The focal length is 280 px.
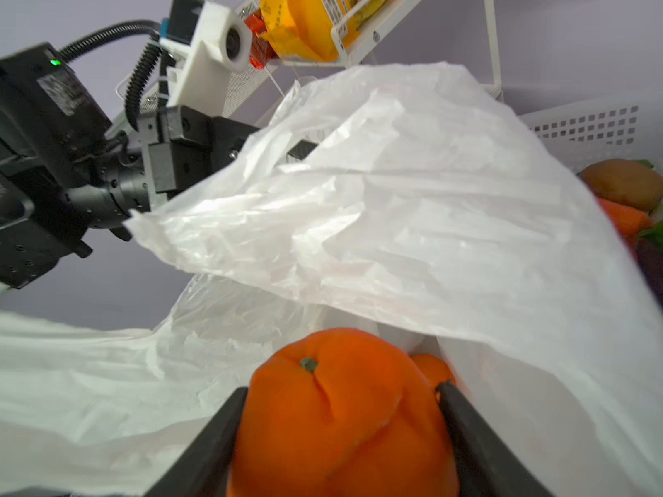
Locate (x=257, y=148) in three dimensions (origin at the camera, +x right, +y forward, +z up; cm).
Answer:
(-2.5, 9.6, 3.2)

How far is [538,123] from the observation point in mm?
399

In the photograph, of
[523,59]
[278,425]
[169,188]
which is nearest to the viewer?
[278,425]

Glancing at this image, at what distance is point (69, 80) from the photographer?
185 millimetres

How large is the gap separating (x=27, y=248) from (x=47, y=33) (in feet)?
1.550

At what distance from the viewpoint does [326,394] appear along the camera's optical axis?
0.261ft

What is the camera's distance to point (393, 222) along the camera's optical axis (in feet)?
0.279

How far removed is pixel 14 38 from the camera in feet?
1.457

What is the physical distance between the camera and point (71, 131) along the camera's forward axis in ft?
0.623

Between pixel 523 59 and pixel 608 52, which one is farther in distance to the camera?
pixel 523 59

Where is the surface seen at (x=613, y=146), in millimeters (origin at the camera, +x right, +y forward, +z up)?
(400, 374, 135)

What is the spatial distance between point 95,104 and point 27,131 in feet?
0.149

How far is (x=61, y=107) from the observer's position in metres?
0.183

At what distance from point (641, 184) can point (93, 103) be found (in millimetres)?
561

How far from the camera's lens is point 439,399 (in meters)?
0.088

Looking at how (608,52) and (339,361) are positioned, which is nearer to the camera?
(339,361)

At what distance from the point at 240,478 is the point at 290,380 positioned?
2.4cm
